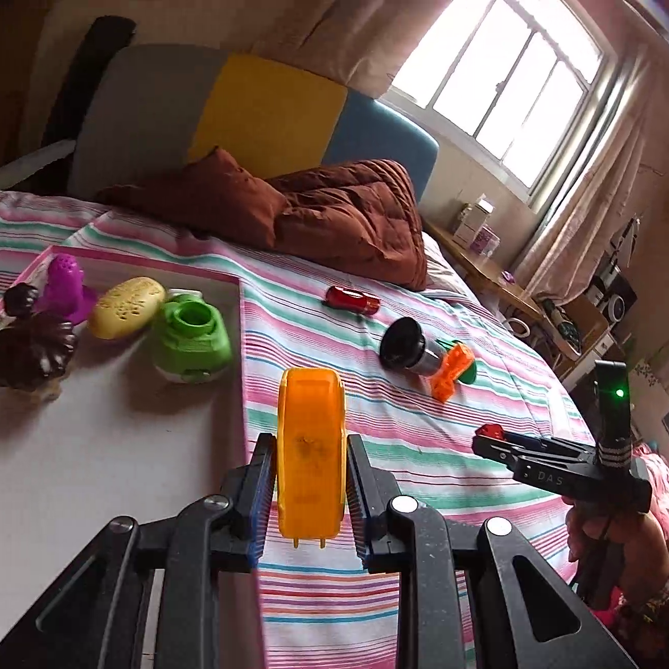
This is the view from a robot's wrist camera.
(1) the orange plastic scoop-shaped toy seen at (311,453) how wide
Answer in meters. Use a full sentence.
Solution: The true width of the orange plastic scoop-shaped toy seen at (311,453) is 0.024 meters.
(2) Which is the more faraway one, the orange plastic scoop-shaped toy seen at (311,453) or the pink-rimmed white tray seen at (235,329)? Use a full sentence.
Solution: Of the pair the orange plastic scoop-shaped toy seen at (311,453) and the pink-rimmed white tray seen at (235,329), the one farther out is the pink-rimmed white tray.
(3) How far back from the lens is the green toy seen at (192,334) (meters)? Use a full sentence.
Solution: The green toy seen at (192,334) has a depth from the camera of 0.185 meters.
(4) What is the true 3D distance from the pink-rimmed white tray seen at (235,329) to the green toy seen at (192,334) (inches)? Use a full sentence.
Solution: A string stretched from the pink-rimmed white tray seen at (235,329) to the green toy seen at (192,334) would measure 1.7 inches.
